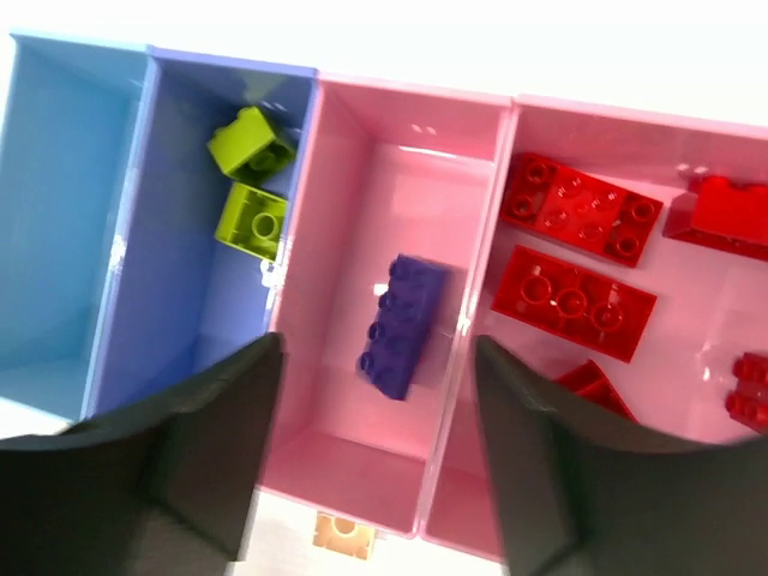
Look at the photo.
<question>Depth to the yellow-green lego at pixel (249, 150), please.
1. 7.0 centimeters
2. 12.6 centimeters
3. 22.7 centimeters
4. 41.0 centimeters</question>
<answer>3</answer>
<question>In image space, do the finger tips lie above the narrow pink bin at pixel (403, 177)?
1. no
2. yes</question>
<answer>1</answer>
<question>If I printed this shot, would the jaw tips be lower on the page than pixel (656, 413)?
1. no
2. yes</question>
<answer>1</answer>
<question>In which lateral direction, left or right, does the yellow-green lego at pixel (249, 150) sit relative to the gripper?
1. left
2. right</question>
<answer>1</answer>
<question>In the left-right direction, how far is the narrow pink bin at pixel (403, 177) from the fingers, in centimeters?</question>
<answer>right: 1.0 centimeters</answer>
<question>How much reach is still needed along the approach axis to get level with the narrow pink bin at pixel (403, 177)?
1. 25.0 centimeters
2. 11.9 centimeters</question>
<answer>2</answer>
